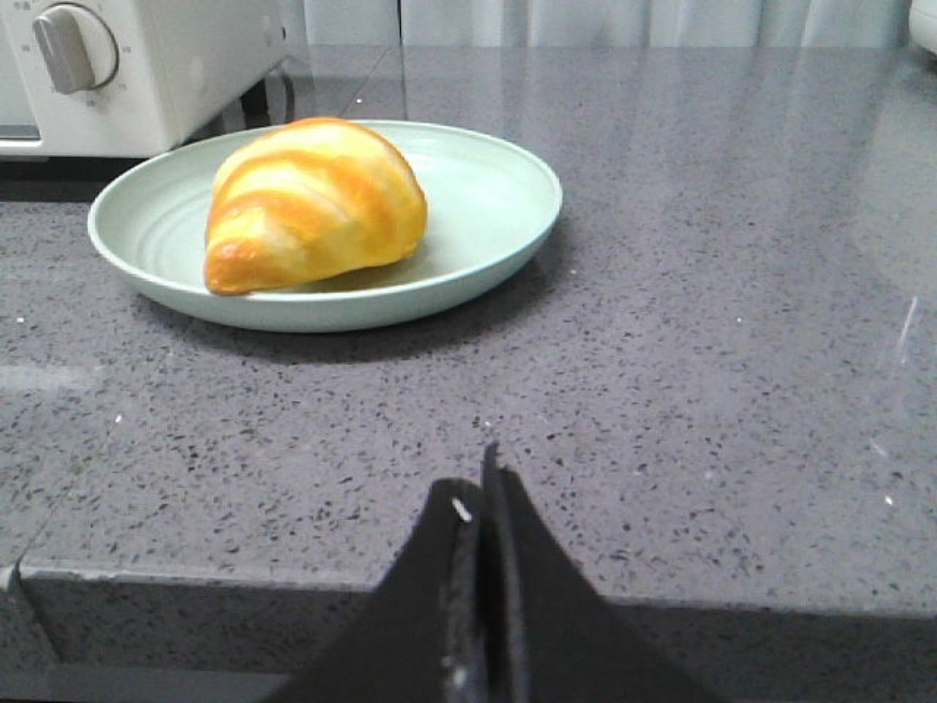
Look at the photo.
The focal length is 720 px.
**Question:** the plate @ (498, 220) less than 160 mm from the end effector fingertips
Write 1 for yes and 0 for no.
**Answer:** 0

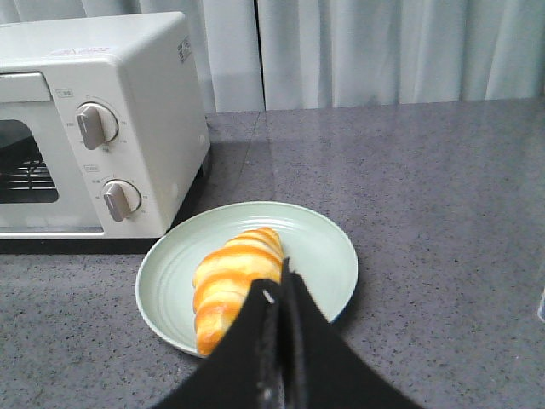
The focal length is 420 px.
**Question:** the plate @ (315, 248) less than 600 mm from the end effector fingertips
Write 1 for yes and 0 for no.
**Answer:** 1

